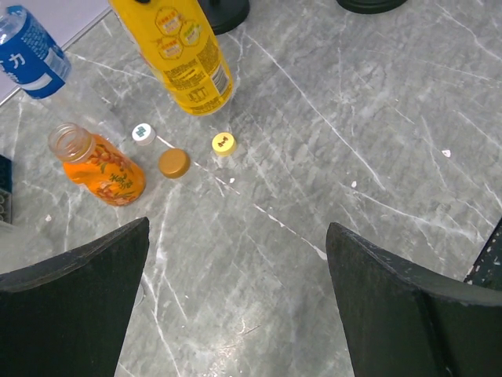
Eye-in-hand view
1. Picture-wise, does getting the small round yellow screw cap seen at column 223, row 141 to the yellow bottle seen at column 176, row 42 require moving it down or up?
Up.
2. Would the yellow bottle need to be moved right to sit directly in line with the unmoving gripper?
Yes.
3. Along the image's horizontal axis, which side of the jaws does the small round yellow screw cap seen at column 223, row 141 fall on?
Left.
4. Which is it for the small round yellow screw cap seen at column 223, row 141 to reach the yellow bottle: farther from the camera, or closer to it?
Closer.
